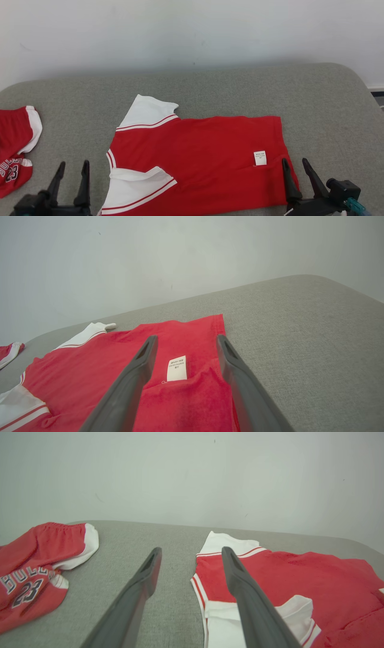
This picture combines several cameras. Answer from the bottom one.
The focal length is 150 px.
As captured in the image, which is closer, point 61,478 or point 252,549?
point 252,549

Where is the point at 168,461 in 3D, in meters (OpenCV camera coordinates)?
(-0.079, -0.260, 0.490)

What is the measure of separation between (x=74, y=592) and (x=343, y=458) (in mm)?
884

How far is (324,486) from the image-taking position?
1.901ft

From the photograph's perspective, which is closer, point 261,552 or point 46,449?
point 261,552

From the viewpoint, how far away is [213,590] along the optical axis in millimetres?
216

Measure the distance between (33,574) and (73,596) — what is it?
0.053 meters

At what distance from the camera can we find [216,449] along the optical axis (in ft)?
1.603

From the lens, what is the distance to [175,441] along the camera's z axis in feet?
1.530

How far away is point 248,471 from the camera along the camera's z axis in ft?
1.740

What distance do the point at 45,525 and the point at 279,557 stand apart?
46.1 cm

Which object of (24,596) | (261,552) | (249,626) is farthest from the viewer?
(261,552)

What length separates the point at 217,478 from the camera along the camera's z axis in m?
0.532

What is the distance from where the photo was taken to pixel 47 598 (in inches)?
6.79

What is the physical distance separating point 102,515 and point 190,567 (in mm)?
458

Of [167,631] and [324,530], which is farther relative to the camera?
[324,530]

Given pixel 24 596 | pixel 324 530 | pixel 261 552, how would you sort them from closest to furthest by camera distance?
pixel 24 596, pixel 261 552, pixel 324 530

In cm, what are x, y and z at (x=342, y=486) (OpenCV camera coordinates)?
(60.9, -21.5, 58.6)

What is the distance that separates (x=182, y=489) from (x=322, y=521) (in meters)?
0.629

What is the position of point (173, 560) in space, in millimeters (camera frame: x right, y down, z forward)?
(-34, 38, 272)

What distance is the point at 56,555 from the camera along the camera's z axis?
232 mm

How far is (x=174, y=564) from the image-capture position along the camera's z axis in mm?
265

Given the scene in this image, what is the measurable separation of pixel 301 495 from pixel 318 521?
0.546ft
